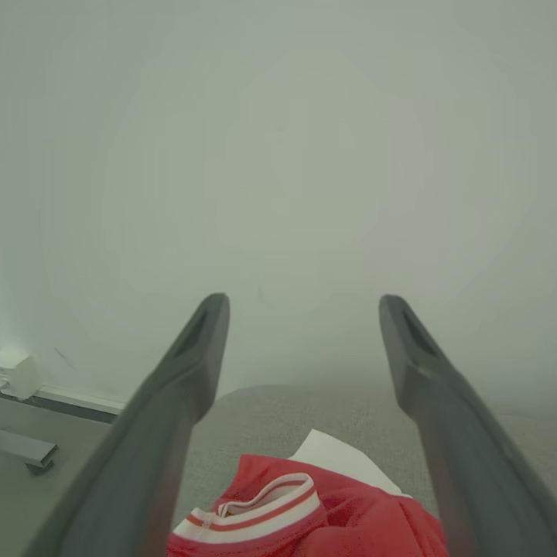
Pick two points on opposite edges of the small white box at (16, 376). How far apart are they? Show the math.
Real span ≈ 11.8 cm
Opposite edges: (2, 350), (28, 397)
Span in the image = √((28 - 2)² + (397 - 350)²) = 54 px
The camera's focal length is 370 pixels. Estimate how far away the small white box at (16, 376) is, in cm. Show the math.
Distance = focal length × real span / span in the image = 370 × 11.8 / 54 = 80.9 cm
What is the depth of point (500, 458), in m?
0.06
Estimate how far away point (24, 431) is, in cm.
79.4
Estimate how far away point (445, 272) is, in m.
0.46
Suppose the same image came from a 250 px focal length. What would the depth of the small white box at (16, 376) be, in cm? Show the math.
Distance = focal length × real span / span in the image = 250 × 11.8 / 54 = 54.6 cm
